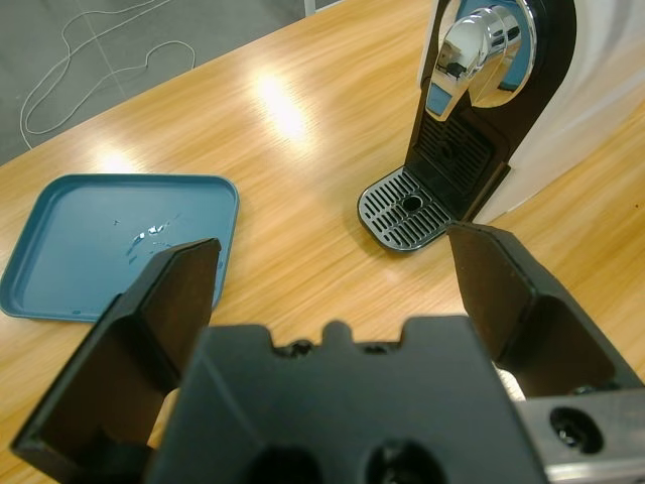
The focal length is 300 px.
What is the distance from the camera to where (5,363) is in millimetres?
281

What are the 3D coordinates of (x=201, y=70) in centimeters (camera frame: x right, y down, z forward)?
(-18.2, -27.2, 42.4)

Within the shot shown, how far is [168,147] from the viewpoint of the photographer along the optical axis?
14.68 inches

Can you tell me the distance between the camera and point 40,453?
0.165 ft

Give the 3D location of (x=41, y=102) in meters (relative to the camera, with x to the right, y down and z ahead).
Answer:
(-1.518, -0.840, 1.524)

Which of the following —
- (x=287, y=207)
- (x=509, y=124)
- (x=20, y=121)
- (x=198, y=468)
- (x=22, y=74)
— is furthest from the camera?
(x=22, y=74)

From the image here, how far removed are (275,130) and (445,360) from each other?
381 millimetres

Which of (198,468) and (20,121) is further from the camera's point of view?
(20,121)

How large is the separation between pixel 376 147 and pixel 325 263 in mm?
160

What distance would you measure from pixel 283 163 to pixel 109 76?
184.4 centimetres

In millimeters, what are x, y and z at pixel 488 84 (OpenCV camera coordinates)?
(88, -98, 164)

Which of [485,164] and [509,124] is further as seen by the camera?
[485,164]

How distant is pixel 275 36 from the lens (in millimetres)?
443

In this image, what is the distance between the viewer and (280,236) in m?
0.319

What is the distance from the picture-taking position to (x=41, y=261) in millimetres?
320

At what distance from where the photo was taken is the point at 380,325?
10.97 inches

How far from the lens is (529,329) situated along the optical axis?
0.254 ft

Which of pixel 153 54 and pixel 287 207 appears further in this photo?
pixel 153 54

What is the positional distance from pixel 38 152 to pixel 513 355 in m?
0.552

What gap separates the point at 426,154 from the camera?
272mm

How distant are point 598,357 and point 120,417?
10.6 cm

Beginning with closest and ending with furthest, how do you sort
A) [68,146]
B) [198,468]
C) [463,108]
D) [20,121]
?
[198,468], [463,108], [68,146], [20,121]

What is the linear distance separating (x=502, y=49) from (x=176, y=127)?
0.374 meters
